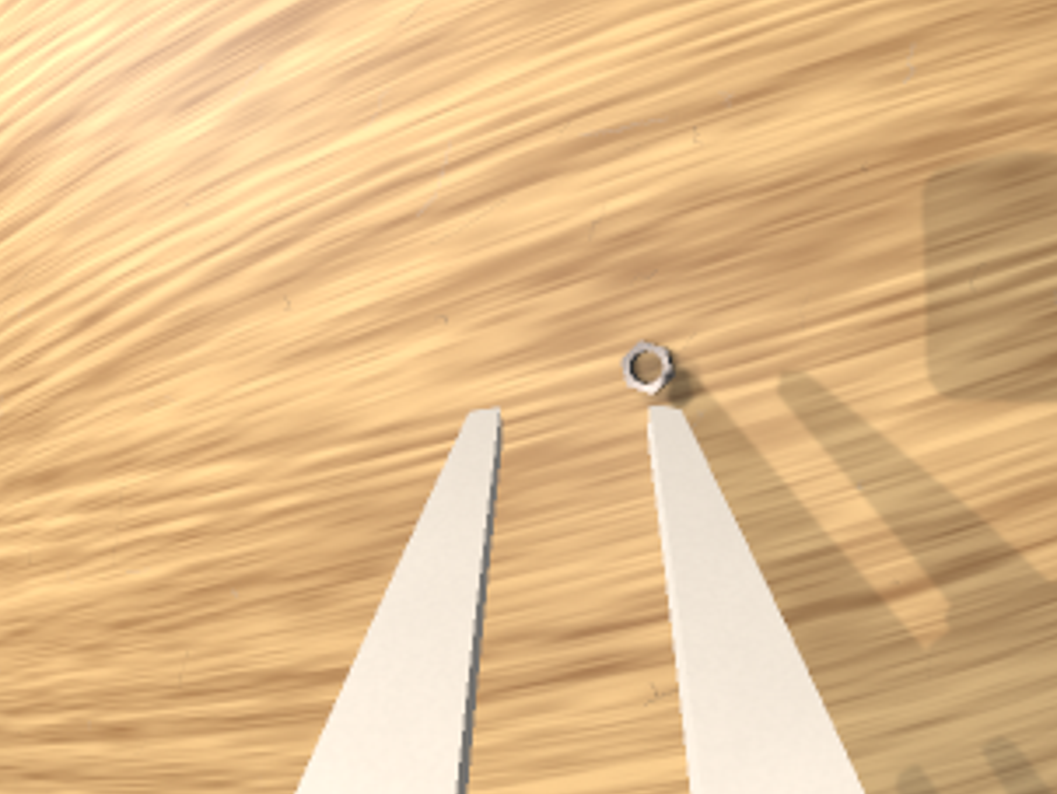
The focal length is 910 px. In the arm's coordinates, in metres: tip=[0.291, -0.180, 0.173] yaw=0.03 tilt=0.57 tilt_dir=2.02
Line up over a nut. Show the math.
Nut: at (635, 379)
Where the gripper would land: (666, 400)
Offset right in the picture: about -0.005 m
Offset up in the picture: about 0.004 m
Picture right, in the arm's axes = (cos(yaw), sin(yaw)) = (cos(0.03), sin(0.03)) = (1.000, 0.030)
Picture up, in the arm's axes = (-sin(yaw), cos(yaw)) = (-0.030, 1.000)
Move = offset right * picture right + offset up * picture up = -0.005 * (1.000, 0.030) + 0.004 * (-0.030, 1.000) = (-0.005, 0.004) m
Target = tip + move = (0.291, -0.180) + (-0.005, 0.004) = (0.286, -0.176) m
Length of the move = sqrt((-0.005)^2 + 0.004^2) = 0.006 m
Lined up already (within 0.02 m)? 0.006 < 0.02, so yes
